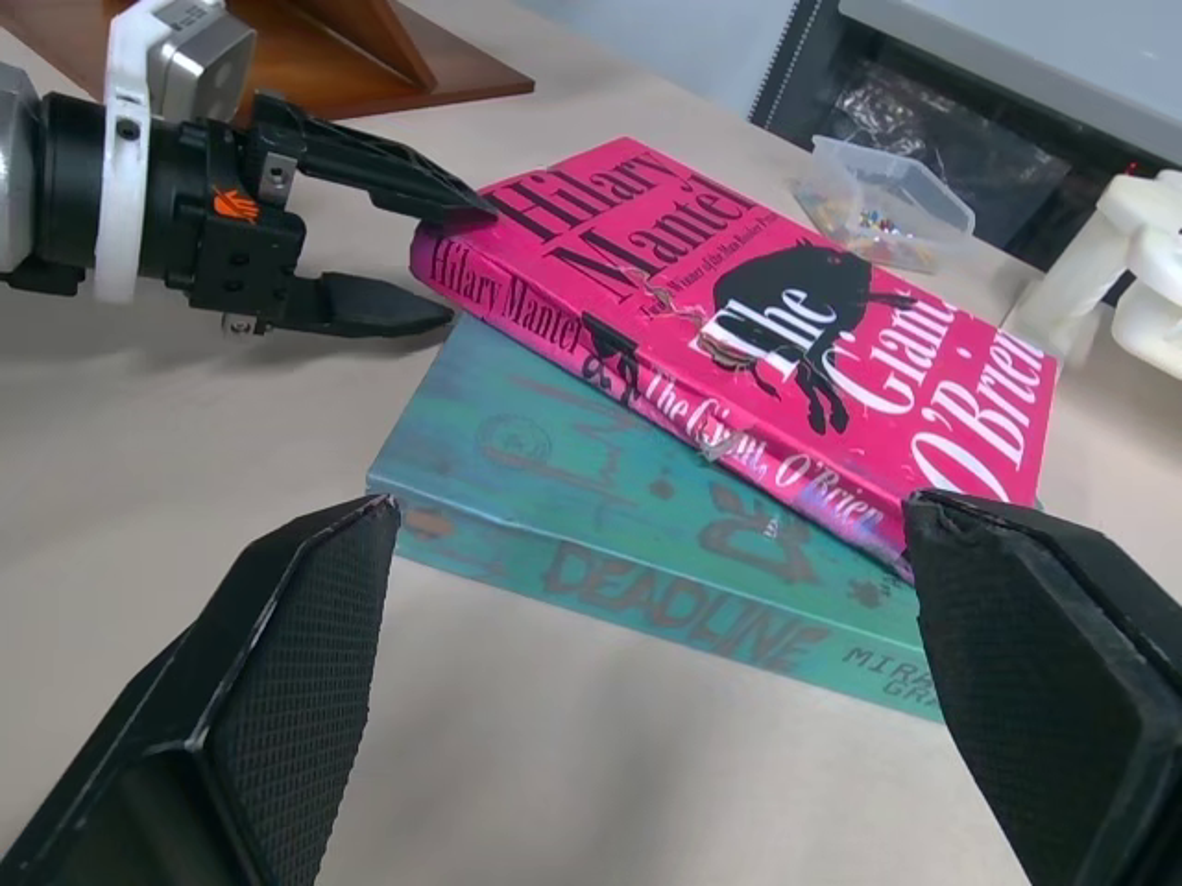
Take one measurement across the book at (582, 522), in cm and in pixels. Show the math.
True span ≈ 18.8 cm
Endpoints: (401, 415), (900, 710)
Apparent span = √((900 - 401)² + (710 - 415)²) = 580 px
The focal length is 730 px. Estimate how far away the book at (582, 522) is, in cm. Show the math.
Distance from the camera = focal length × true span / apparent span = 730 × 18.8 / 580 = 23.7 cm
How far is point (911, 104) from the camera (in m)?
0.87
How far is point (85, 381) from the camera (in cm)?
24.4
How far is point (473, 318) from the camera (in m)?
0.28
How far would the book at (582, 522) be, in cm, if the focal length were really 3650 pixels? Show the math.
Distance from the camera = focal length × true span / apparent span = 3650 × 18.8 / 580 = 118.3 cm
